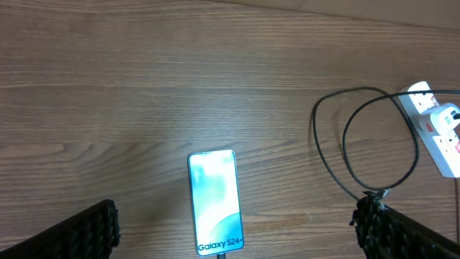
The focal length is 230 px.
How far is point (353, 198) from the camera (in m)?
0.434
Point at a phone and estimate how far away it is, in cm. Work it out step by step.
Pixel: (219, 238)
Opposite edges: (192, 205), (239, 200)
Apparent span = sqrt((239 - 192)^2 + (205 - 200)^2) = 47 px
Physical span ≈ 7.5 cm
Depth = focal length * physical span / apparent span = 230 * 7.5 / 47 = 36.7 cm
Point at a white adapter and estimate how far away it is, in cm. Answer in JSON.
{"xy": [435, 123], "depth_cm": 43.3}
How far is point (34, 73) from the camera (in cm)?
34.2
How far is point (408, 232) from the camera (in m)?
0.071
